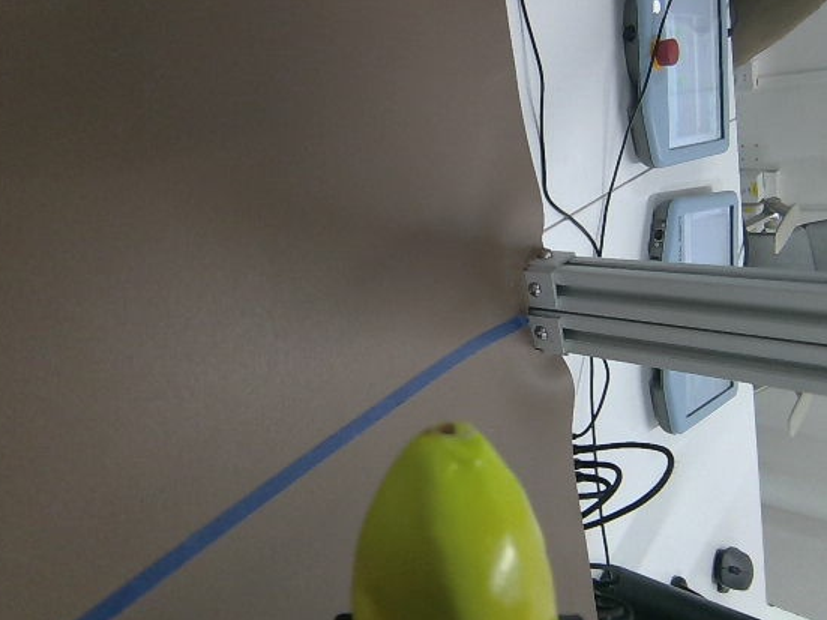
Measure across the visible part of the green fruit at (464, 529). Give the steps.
Actual span ≈ 3.9 cm
Edge pixels: (362, 529), (539, 529)
Span in the image = 539 - 362 = 177 px
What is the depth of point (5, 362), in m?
0.254
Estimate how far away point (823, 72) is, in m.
2.000
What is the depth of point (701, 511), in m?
1.037
